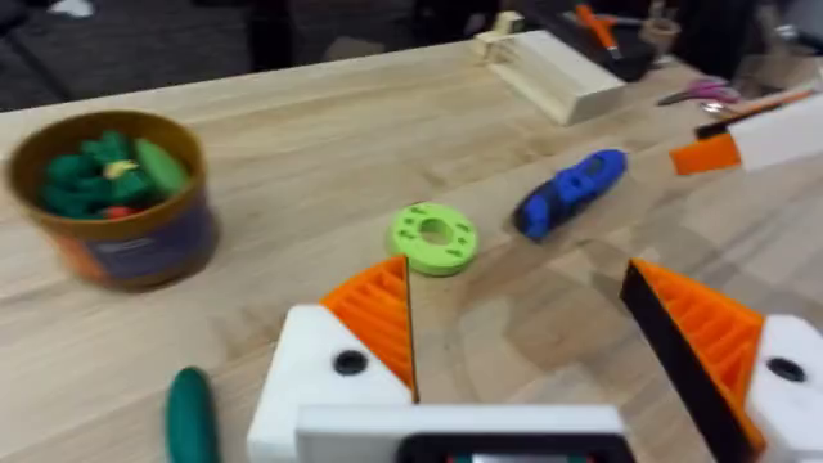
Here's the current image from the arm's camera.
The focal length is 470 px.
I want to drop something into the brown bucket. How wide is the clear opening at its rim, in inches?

5

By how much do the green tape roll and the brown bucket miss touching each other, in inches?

6

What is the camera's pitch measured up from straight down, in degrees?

44

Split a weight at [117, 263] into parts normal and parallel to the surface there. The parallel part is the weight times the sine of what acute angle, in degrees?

84

